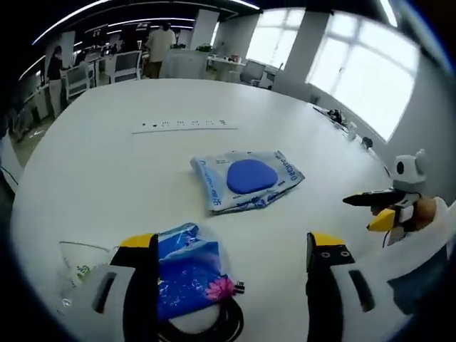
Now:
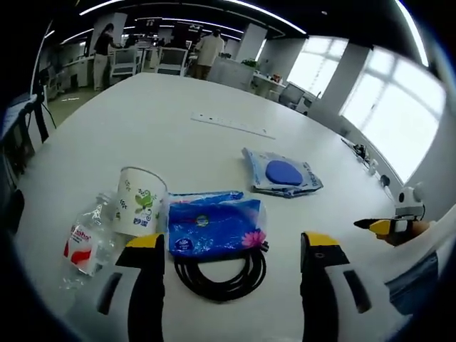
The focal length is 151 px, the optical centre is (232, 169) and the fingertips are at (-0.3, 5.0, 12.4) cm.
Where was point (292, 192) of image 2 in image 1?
[266, 198]
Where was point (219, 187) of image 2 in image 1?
[171, 220]
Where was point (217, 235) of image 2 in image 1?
[178, 292]
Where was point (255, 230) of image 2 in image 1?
[221, 276]
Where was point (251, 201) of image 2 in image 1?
[206, 245]
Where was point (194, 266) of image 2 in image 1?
[165, 325]
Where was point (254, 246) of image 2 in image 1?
[224, 297]
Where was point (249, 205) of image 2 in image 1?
[205, 250]
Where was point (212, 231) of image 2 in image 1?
[170, 289]
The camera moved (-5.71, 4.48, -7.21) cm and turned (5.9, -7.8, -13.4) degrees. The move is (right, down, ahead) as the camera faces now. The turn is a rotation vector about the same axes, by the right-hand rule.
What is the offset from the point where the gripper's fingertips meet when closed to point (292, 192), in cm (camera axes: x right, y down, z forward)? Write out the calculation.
In image 1: (266, 198)
Lens distortion: small
Corrected for the turn = (266, 198) rotated by (-5.9, 7.8, 13.4) degrees = (279, 226)
Parallax in y = 226 − 192 = 34 px
Pixels from centre = 226 − 169 = 57 px
Depth = (focal length × move down − pixels from centre × move ahead) / parallax = (151 × 4.48 − 57 × (-7.21)) / 34 = (676.48 − (-410.97)) / 34 = 1087.45 / 34 = 32.0 cm
Right of the camera ≈ 13.6 cm
Down from the camera ≈ 5.2 cm
From the fingertips = (right, down, depth) − fingertips = (13.6, 5.2, 32.0) − (-0.3, 5.0, 12.4) = (13.9, 0.2, 19.6) cm
Between the fingers? no
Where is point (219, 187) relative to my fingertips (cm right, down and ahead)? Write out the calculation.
In image 1: (171, 220)
Lens distortion: too large to triangulate
Depth by eye ≈ 27.6 cm
Right of the camera = (x − centre x) × depth / focal length = (219 − 232) × 27.6 / 151 = -2.4 cm
Down from the camera = (y − centre y) × depth / focal length = (187 − 169) × 27.6 / 151 = 3.3 cm
From the fingertips = (right, down, depth) − fingertips = (-2.4, 3.3, 27.6) − (-0.3, 5.0, 12.4) = (-2.1, -1.7, 15.2) cm
Between the fingers? no
